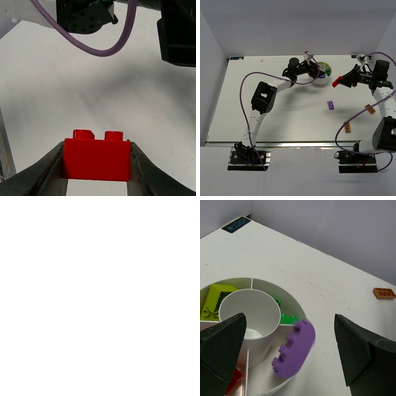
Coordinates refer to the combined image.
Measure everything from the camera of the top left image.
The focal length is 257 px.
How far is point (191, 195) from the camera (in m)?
0.075
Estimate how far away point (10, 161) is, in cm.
55.5
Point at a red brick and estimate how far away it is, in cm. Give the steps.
Location: (96, 155)
Edges: (62, 153), (130, 157)
Size in the image = √((130 − 62)² + (157 − 153)²) = 68 px
True size ≈ 3.3 cm
Distance = focal length × true size ÷ size in the image = 257 × 3.3 ÷ 68 = 12.5 cm
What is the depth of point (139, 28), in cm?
55.4
